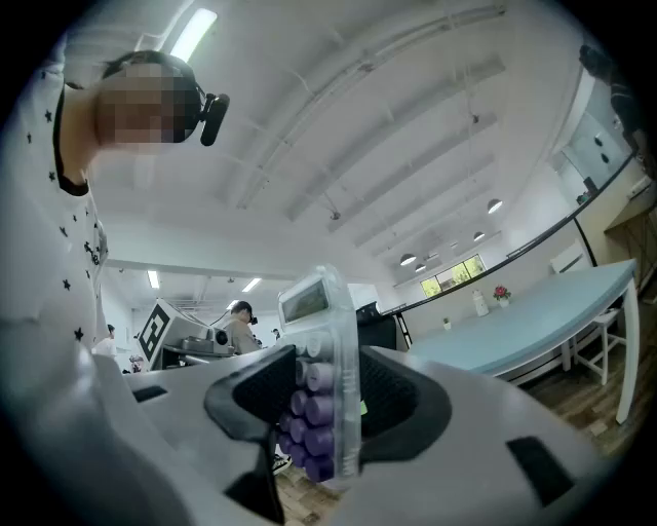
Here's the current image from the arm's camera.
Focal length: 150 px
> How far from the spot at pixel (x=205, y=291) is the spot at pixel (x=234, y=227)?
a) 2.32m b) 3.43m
b
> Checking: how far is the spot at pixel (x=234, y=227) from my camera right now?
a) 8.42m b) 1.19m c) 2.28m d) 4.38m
c
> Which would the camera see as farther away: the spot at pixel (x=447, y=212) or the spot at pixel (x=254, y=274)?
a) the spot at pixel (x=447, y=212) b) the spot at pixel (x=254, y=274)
a
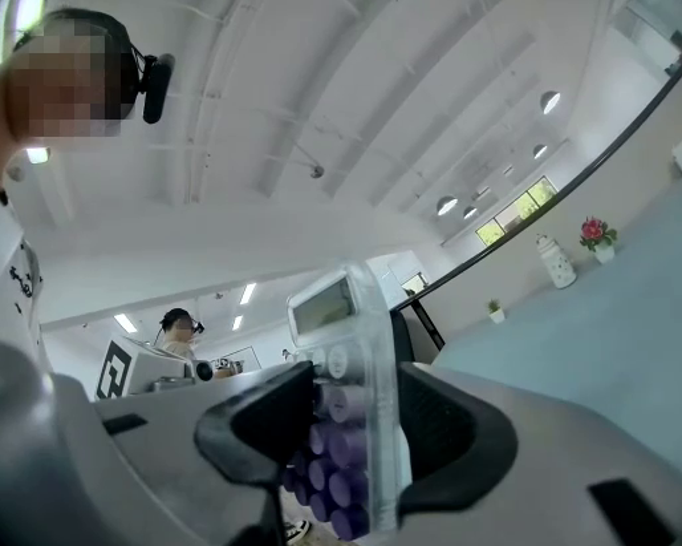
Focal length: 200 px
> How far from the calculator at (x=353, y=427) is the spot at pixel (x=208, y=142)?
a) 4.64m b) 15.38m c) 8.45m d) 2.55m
d
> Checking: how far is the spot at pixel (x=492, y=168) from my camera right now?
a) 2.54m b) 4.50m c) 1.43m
b
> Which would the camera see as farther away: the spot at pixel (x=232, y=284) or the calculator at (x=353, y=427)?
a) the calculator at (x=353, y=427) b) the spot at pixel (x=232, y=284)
b
